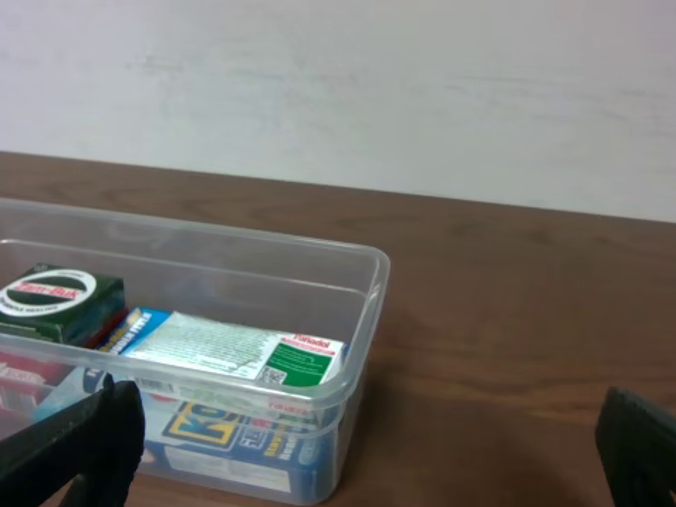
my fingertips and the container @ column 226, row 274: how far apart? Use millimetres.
Right now, the container @ column 226, row 274 is 255 millimetres from the gripper tips.

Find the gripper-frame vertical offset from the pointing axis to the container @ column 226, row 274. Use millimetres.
For the arm to point straight at the container @ column 226, row 274, its up/down shift in the gripper frame is 79 millimetres down.

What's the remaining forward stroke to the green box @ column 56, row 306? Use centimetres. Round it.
Only counting the approach direction, the green box @ column 56, row 306 is forward of the fingertip plane by 18 centimetres.

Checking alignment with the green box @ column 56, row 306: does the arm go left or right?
In the photo, the green box @ column 56, row 306 is found to the left of the gripper.

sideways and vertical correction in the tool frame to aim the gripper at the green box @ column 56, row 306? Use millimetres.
To line the gripper up with the green box @ column 56, row 306 in its own frame, it should move 201 millimetres left and 80 millimetres down.

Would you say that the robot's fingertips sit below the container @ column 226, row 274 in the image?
Yes.

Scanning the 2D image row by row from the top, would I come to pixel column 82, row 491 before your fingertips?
No.

